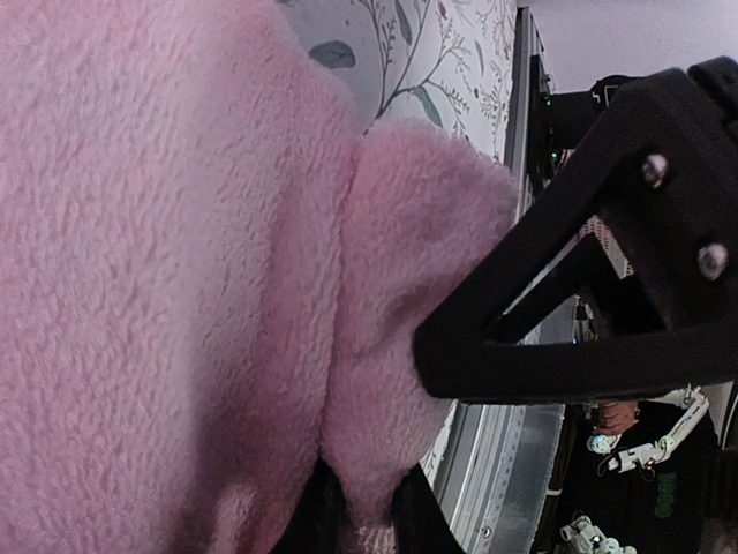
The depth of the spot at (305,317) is 3.3 inches.
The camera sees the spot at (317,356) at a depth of 3.3 inches.
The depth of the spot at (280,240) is 3.3 inches.
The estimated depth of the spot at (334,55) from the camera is 4.5 inches.
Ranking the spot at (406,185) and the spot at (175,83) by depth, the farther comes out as the spot at (406,185).
